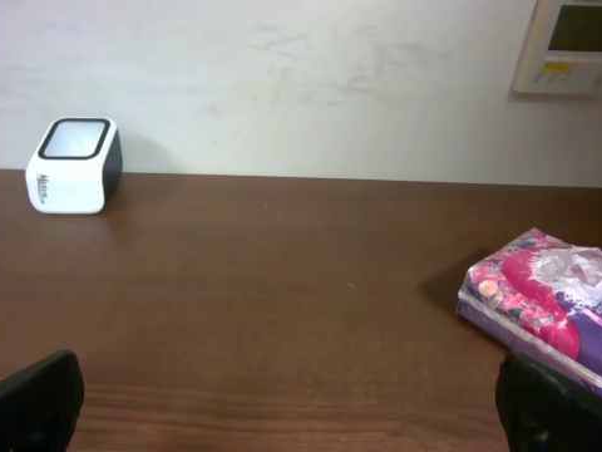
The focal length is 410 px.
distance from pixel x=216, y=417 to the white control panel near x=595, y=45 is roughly 64.6cm
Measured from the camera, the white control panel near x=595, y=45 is 55.4cm away.
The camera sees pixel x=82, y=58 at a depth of 53.5cm.
